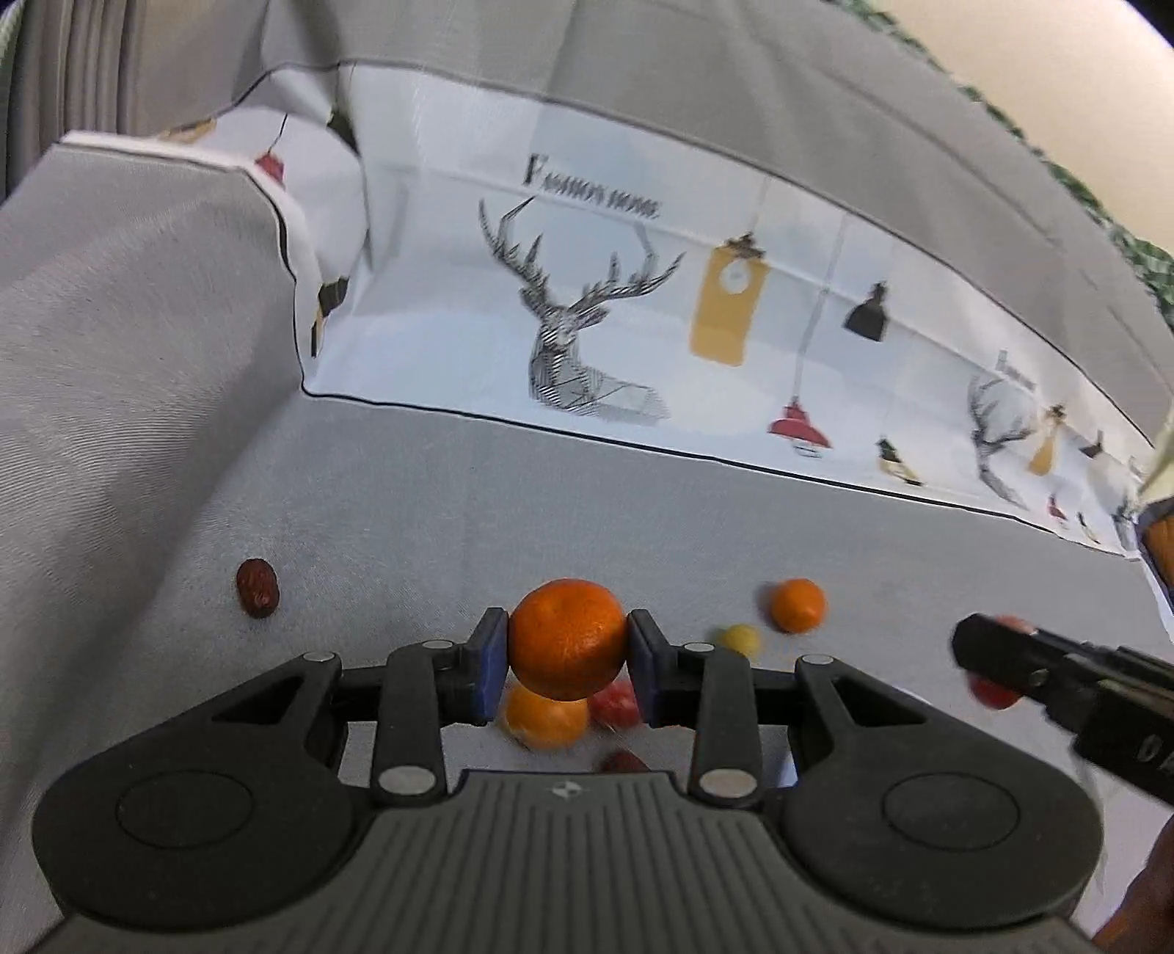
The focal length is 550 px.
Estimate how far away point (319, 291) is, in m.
0.337
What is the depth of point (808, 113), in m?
0.398
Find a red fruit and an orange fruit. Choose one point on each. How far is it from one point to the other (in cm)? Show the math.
Red fruit: pixel (613, 707), depth: about 26.1 cm
Orange fruit: pixel (569, 634), depth: about 13.8 cm
Gap across the image: about 7.6 cm
Depth gap = 26.1 - 13.8 = 12.3 cm
Total distance = sqrt(gap across the image^2 + depth gap^2) = sqrt(7.6^2 + 12.3^2) = 14.5 cm
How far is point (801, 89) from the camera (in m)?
0.385
